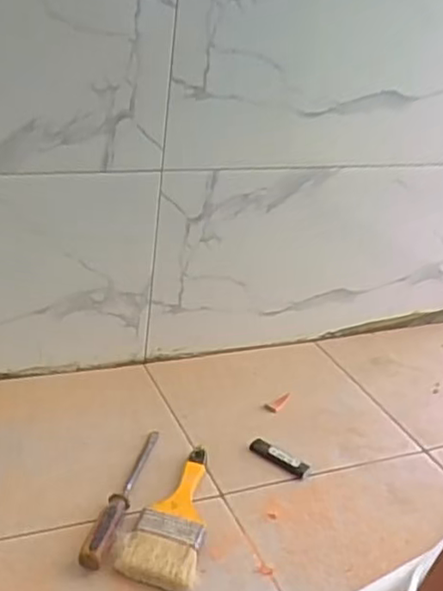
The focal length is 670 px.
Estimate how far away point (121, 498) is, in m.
0.76
